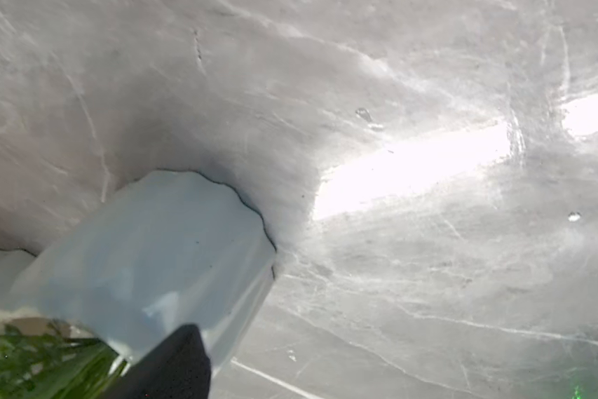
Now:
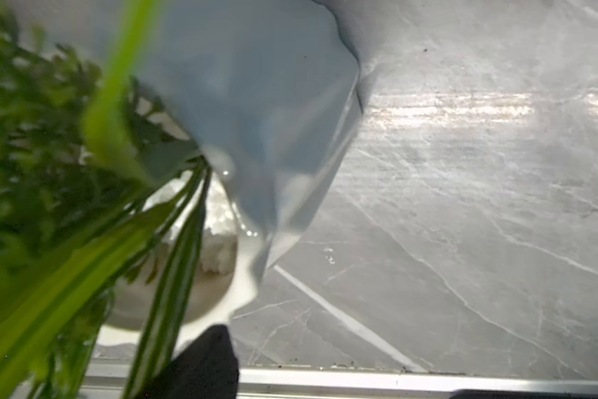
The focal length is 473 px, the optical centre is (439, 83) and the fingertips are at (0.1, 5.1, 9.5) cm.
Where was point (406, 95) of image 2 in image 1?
[302, 229]
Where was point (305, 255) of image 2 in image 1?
[274, 359]
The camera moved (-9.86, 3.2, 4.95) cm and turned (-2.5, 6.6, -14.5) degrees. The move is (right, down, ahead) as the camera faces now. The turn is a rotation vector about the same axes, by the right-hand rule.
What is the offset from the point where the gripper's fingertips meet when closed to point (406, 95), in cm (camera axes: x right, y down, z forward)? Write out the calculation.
Same point in image 1: (302, 229)
Lens distortion: small
Without the rotation = (302, 229) rotated by (2.5, -6.6, 14.5) degrees = (212, 166)
Disparity in x = 212 - 406 = -194 px
Pixels from centre = 212 - 439 = -227 px
Depth = (focal length * move right - pixels from centre * move ahead) / disparity = (473 * (-9.86) - (-227) * 4.95) / (-194) = (-4663.78 - (-1123.65)) / (-194) = -3540.13 / (-194) = 18.2 cm
Right of the camera = (x - centre x) * depth / focal length = (406 - 439) * 18.2 / 473 = -1.3 cm
Down from the camera = (y - centre y) * depth / focal length = (95 - 83) * 18.2 / 473 = 0.5 cm
Offset = (right, down, depth) - fingertips = (-1.3, 0.5, 18.2) - (0.1, 5.1, 9.5) = (-1.4, -4.6, 8.7) cm
Between the fingers? no
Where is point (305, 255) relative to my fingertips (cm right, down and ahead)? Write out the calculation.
Same point in image 1: (274, 359)
Lens distortion: small
Without the rotation = (274, 359) rotated by (2.5, -6.6, 14.5) degrees = (150, 289)
Disparity in x = 150 - 305 = -155 px
Pixels from centre = 150 - 439 = -289 px
Depth = (focal length * move right - pixels from centre * move ahead) / disparity = (473 * (-9.86) - (-289) * 4.95) / (-155) = (-4663.78 - (-1430.55)) / (-155) = -3233.23 / (-155) = 20.9 cm
Right of the camera ≈ -5.9 cm
Down from the camera ≈ 7.1 cm
Offset = (right, down, depth) - fingertips = (-5.9, 7.1, 20.9) - (0.1, 5.1, 9.5) = (-6.0, 2.0, 11.4) cm
Between the fingers? no
